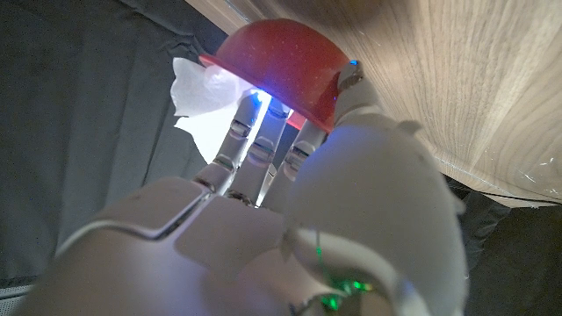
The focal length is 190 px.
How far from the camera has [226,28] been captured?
1.639 feet

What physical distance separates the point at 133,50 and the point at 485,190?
0.93 m

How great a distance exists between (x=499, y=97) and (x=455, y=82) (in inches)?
1.21

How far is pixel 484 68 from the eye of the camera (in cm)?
13.4

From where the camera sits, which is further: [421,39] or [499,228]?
[499,228]

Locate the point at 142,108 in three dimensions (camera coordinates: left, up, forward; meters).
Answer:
(0.380, 0.140, 0.522)

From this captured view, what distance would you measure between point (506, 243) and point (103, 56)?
6.237 feet

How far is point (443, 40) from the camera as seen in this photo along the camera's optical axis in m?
0.13

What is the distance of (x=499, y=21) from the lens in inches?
3.92

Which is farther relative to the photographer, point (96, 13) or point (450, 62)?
point (96, 13)

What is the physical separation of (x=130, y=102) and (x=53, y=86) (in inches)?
5.08

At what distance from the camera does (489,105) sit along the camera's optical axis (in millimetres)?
169

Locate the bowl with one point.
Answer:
(281, 71)

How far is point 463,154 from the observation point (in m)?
0.33

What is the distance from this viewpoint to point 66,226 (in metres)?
0.56

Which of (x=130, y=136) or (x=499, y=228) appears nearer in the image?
(x=130, y=136)

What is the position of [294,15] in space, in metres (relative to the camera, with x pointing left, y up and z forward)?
(-0.011, 0.157, 0.221)

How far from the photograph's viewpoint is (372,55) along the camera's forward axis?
20.5 cm
